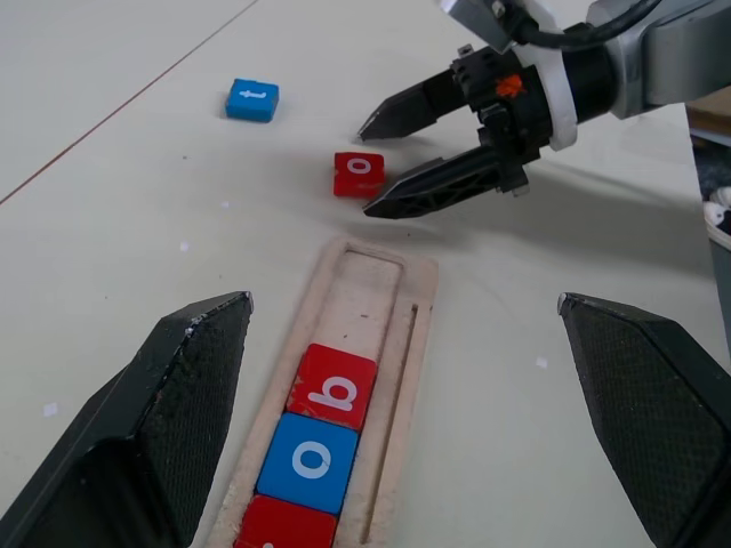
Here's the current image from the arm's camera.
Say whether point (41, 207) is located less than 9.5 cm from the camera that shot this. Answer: no
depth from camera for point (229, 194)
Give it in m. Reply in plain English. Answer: The z-distance from the camera to point (229, 194) is 0.260 m.
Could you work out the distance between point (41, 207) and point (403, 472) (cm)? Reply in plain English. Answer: Between point (41, 207) and point (403, 472), the distance is 22.7 cm.
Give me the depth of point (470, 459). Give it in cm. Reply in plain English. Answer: The depth of point (470, 459) is 18.4 cm.
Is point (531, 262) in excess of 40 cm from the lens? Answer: no
